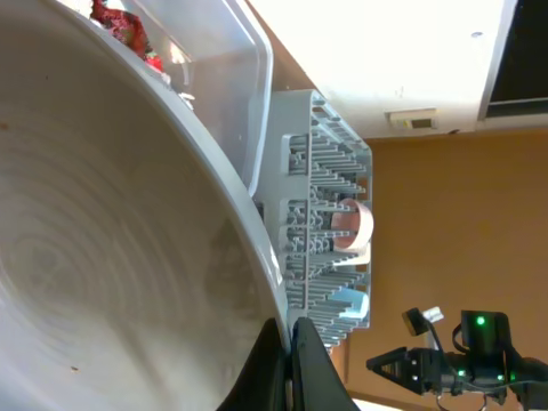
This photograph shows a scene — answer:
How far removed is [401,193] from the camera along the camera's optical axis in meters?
1.145

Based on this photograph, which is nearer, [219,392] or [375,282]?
[219,392]

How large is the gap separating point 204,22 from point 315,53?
15.08 inches

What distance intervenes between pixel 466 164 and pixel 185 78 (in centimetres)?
92.3

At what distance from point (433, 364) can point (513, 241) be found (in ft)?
2.054

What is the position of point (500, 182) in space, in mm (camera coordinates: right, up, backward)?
(641, 66, -1013)

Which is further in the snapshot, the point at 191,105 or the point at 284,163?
the point at 284,163

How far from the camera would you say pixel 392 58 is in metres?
0.709

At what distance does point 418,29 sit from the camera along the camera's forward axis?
1.984 ft

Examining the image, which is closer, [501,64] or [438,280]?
[501,64]

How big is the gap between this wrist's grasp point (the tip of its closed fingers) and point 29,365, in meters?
0.118

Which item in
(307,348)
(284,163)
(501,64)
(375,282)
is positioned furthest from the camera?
(375,282)

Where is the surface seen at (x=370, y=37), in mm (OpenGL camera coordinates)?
(169, 295, -639)

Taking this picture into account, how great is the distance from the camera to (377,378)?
3.736ft

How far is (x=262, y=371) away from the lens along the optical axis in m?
0.066

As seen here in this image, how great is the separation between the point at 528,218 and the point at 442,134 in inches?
13.19

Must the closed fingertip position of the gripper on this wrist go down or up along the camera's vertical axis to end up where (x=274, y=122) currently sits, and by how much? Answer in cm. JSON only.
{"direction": "up", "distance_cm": 15.5}

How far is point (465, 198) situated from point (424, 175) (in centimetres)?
13.7

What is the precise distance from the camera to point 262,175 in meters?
0.546

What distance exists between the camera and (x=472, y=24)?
57.8 cm

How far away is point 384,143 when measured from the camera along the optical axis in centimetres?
118.8

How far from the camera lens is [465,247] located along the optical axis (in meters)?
1.041

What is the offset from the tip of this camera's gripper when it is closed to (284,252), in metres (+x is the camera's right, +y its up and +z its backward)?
(0.012, -0.034, -0.440)

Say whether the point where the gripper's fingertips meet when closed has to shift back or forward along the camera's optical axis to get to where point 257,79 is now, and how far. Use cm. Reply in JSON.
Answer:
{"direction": "forward", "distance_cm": 30.1}

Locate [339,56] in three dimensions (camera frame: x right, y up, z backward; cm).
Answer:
(12.8, 29.1, -71.6)

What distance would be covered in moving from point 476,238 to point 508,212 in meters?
0.109

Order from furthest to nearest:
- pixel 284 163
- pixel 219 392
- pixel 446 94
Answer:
pixel 446 94, pixel 284 163, pixel 219 392
